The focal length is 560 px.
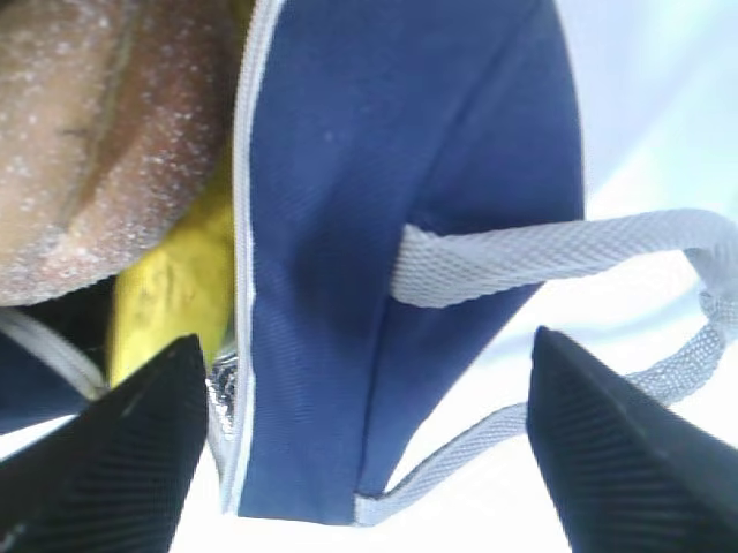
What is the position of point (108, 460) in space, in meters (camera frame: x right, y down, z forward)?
(-0.036, 0.028, 0.079)

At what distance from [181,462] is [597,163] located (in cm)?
20.1

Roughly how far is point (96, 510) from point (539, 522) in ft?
0.790

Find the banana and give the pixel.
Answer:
[174, 289]

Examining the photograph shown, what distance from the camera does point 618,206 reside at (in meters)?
0.243

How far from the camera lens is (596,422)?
0.090 m

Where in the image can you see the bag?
(392, 173)

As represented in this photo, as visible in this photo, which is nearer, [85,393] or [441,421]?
[85,393]

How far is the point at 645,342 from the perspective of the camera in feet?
0.804

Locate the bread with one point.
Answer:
(93, 138)

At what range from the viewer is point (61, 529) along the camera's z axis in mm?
66

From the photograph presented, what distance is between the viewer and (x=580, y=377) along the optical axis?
0.096m

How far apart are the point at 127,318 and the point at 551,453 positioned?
0.388ft

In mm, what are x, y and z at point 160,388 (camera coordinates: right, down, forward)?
(-36, 23, 97)

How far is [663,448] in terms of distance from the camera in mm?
76

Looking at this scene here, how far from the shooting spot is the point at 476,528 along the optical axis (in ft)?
0.908

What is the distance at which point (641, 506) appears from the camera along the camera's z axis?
76mm

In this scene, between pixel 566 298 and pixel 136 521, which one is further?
pixel 566 298
